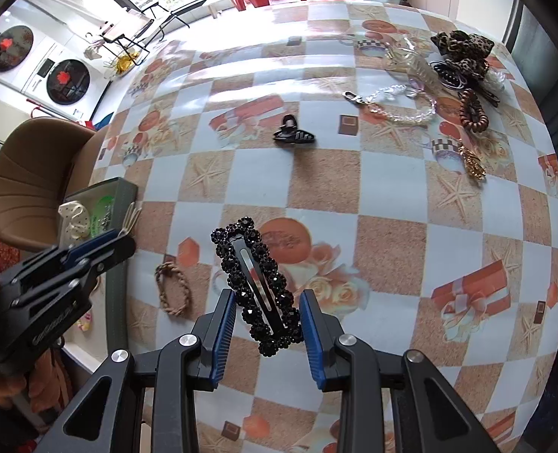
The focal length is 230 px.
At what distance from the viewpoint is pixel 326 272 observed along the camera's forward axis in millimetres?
196

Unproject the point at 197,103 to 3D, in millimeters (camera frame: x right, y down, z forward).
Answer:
(-114, -178, 285)

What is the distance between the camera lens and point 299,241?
0.208 m

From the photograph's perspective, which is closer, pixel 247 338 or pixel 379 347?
pixel 379 347

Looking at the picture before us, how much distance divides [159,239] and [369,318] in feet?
0.797

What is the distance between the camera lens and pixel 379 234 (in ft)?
0.625

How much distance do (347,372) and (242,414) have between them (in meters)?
0.205

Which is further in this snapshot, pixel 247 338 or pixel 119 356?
pixel 247 338

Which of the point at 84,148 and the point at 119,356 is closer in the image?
the point at 119,356

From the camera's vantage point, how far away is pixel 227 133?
25.6 centimetres

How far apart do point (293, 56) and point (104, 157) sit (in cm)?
37.6

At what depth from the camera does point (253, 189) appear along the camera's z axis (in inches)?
9.10

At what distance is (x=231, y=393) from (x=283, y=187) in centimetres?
22.0

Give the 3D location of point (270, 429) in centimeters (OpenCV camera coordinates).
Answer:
(-0.6, 21.0, 17.3)

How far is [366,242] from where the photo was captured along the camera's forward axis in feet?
0.631

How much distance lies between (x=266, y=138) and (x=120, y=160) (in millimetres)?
264

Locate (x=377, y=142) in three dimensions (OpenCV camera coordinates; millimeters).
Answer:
(98, -84, 206)

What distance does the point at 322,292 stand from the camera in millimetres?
194

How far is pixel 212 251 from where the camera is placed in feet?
0.755

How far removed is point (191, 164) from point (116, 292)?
0.628 feet

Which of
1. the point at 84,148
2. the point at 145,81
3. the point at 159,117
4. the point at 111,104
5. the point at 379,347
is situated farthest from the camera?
the point at 111,104

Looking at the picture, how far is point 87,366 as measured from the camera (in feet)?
0.729

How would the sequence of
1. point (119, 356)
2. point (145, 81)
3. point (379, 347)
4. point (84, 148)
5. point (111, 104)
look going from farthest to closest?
point (111, 104) → point (84, 148) → point (145, 81) → point (379, 347) → point (119, 356)
